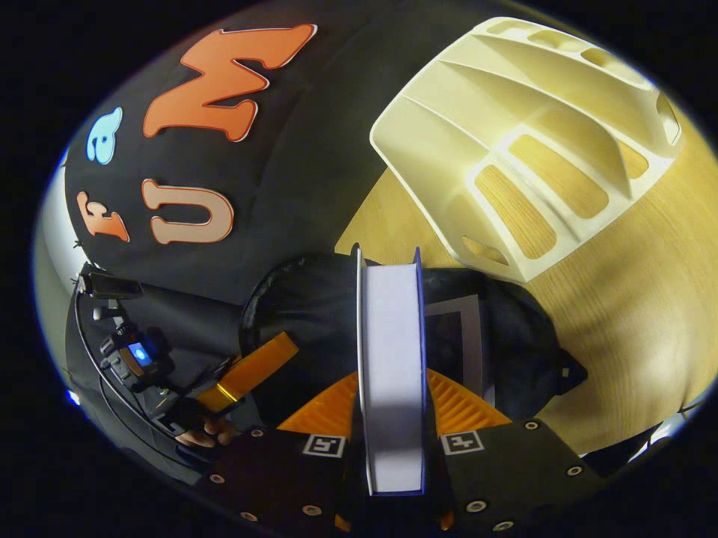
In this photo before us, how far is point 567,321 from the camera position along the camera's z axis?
0.553 ft

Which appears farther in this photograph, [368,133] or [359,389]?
[368,133]

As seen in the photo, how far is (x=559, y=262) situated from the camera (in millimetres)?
190

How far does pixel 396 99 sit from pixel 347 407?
34.0 centimetres

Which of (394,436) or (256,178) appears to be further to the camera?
(256,178)

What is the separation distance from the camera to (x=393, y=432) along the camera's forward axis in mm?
95

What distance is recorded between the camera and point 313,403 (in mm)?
97

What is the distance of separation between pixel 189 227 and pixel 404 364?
787 mm

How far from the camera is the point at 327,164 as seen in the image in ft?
1.856

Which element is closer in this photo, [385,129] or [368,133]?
[385,129]

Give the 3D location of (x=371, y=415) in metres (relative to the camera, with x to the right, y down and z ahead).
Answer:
(0.004, 0.085, 0.101)

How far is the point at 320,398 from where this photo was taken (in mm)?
103

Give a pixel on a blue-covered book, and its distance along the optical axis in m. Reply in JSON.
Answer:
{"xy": [390, 351], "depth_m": 0.116}

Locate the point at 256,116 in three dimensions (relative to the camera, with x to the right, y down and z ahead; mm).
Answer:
(-236, -376, 384)

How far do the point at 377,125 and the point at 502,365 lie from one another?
352 millimetres

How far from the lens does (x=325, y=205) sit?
2.315ft

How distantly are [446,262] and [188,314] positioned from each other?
96.4 centimetres

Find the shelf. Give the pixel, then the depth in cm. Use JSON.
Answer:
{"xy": [526, 142], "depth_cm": 23.6}

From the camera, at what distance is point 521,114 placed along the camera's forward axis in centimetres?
22.0
